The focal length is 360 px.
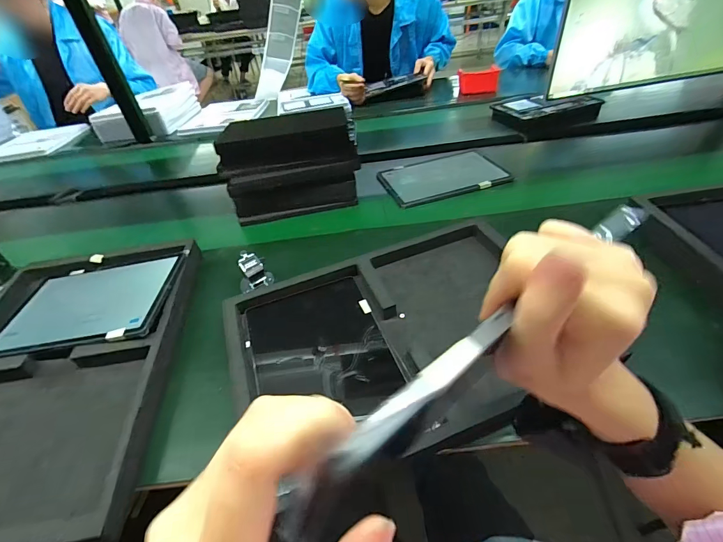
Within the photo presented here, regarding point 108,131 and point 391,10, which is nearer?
point 108,131

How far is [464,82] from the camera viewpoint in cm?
134.1

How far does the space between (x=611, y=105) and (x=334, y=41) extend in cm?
182.8

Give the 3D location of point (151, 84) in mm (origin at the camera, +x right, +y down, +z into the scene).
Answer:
(-1032, -916, 1748)

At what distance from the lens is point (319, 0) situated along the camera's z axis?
146.5 centimetres

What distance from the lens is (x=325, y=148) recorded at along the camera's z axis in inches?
28.09

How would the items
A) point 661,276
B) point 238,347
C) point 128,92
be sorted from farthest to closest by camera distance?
point 128,92 > point 661,276 > point 238,347

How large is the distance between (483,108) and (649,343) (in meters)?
1.030

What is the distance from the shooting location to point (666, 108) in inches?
78.18

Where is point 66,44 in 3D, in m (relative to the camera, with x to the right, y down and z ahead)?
(-1.273, -0.976, 1.536)

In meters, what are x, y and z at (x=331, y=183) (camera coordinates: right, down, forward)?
(-0.062, -0.181, 0.740)

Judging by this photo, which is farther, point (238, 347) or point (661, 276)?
point (661, 276)

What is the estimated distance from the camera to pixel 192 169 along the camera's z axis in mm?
1332

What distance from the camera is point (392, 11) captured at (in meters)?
1.450

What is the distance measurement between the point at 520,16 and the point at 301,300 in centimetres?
197.7

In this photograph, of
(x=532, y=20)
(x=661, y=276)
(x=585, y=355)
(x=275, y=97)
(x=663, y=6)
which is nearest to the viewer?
(x=585, y=355)

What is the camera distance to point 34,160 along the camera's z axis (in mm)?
1376

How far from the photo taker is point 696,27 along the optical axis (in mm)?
938

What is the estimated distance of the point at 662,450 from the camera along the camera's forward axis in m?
0.222

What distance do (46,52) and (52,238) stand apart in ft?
3.909

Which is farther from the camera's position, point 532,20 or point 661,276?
point 532,20

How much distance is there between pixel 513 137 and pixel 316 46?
0.998 m

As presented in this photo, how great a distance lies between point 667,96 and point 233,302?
2.584 meters
